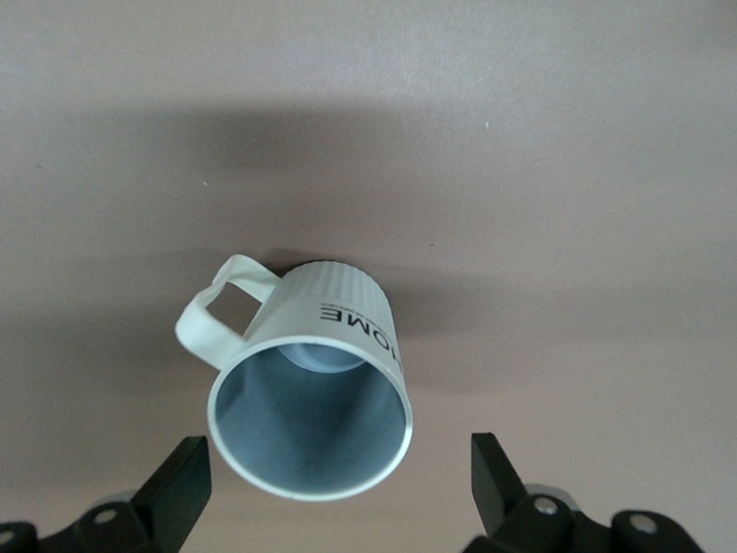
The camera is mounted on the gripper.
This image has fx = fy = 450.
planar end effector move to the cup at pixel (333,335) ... Left by 4 mm / up by 36 mm
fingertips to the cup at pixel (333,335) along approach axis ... 14 mm
